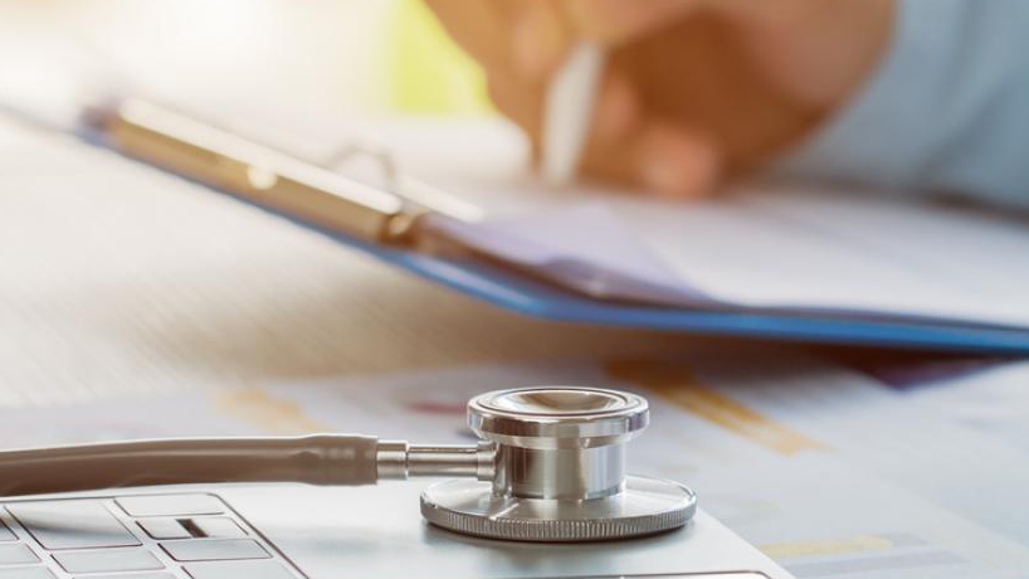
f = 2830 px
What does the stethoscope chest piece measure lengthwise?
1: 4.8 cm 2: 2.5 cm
1
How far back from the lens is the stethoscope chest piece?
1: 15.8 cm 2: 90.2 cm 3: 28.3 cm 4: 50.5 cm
4
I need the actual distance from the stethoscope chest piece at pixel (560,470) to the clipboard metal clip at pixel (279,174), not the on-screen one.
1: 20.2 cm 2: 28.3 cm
1
